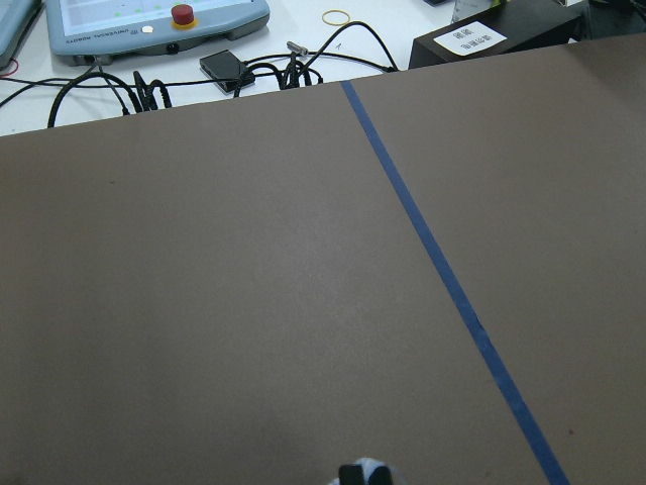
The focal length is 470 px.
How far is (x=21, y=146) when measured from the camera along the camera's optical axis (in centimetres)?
38.3

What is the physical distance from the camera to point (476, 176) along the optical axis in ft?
1.234

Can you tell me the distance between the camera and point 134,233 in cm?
33.2

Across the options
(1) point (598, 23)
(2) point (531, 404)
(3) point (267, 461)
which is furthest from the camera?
(1) point (598, 23)

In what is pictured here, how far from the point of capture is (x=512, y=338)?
291mm

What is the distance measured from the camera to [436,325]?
29.5cm

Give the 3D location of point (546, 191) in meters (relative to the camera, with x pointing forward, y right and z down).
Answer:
(0.368, 0.175, -0.039)

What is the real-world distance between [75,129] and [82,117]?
200mm

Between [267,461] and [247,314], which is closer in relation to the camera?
[267,461]

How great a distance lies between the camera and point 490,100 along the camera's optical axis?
0.437 meters

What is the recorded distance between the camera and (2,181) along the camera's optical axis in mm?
359

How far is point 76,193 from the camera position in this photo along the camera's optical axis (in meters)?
0.353

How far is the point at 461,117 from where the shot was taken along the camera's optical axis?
420mm

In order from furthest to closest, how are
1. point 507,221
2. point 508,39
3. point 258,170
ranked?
point 508,39
point 258,170
point 507,221

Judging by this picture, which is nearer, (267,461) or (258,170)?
(267,461)

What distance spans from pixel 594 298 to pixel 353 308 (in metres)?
0.161

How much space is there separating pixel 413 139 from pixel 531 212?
0.373 ft

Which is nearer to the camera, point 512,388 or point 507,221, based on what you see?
point 512,388

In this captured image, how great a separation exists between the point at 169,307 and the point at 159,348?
1.09 inches

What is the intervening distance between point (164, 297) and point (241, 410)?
0.301ft

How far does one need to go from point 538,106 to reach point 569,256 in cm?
17.1

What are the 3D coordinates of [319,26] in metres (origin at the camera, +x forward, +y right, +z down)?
(0.704, -0.007, -0.323)

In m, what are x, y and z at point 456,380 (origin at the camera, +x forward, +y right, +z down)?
(0.274, 0.078, 0.082)
